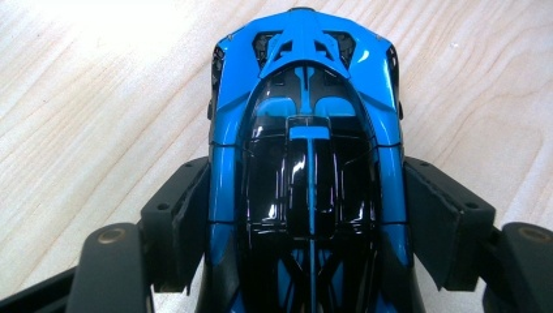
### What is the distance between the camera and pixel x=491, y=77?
Around 12.4 cm

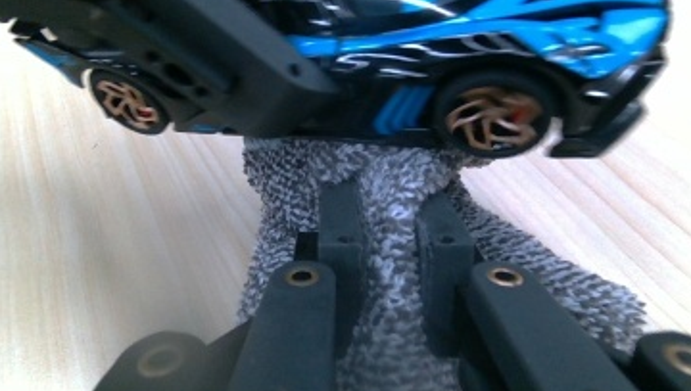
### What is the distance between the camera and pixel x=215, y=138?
Around 21.4 cm

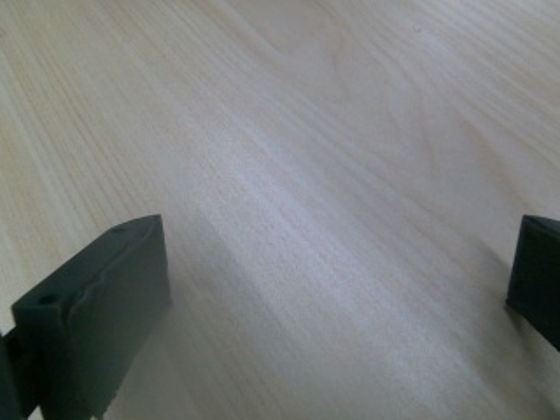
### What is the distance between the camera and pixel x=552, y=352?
Around 8.8 cm

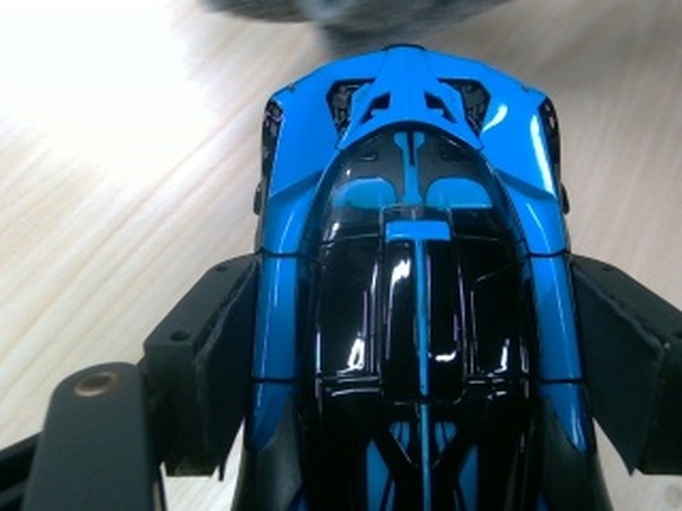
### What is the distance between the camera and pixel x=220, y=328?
Around 6.9 cm

